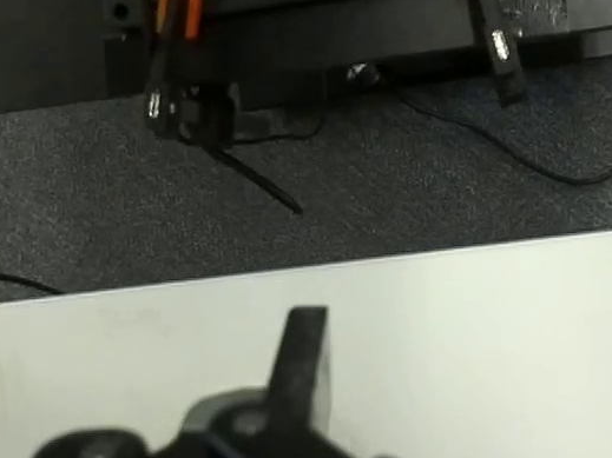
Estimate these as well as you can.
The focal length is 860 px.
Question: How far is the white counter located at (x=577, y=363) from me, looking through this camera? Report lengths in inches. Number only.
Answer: 24.5

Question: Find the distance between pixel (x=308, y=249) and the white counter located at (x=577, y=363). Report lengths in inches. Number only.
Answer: 33.6

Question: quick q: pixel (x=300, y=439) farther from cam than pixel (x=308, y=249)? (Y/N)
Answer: N

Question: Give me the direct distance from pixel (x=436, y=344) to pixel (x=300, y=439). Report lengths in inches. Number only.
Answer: 21.6

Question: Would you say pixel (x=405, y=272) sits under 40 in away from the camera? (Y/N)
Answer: Y

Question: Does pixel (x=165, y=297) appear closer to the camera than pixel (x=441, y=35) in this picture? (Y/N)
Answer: N

